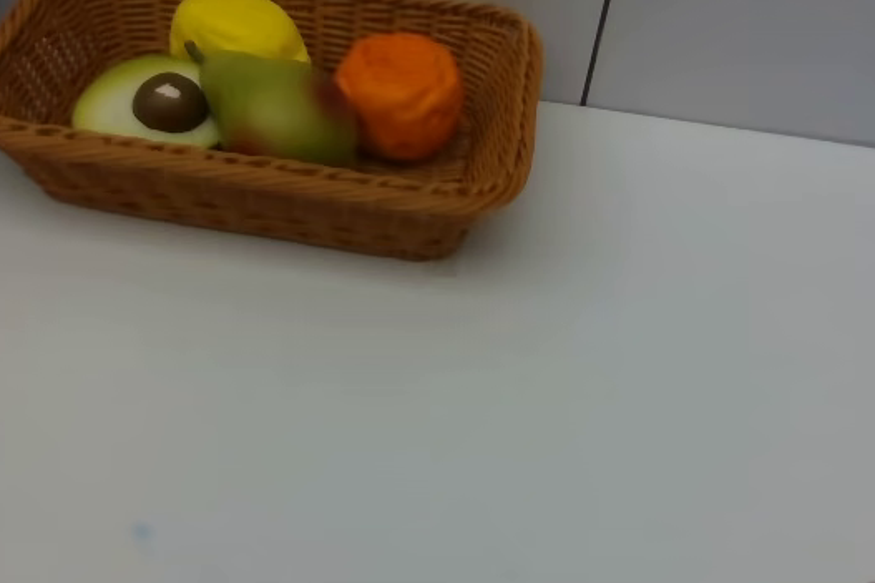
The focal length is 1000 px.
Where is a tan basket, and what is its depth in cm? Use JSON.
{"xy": [70, 29], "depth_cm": 59.3}
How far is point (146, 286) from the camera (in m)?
0.53
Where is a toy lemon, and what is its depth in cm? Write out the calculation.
Location: (224, 20)
Edges: (174, 22), (295, 25)
Apparent size = √((295 − 174)² + (25 − 22)²) = 121 px
Actual size ≈ 6.8 cm
Distance = focal length × actual size / apparent size = 1000 × 6.8 / 121 = 56.2 cm
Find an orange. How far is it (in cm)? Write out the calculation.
Location: (402, 83)
Edges: (381, 34), (430, 154)
Apparent size = √((430 − 381)² + (154 − 34)²) = 130 px
Actual size ≈ 7.2 cm
Distance = focal length × actual size / apparent size = 1000 × 7.2 / 130 = 55.4 cm
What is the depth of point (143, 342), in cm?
50.2
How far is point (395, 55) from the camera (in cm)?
56.1
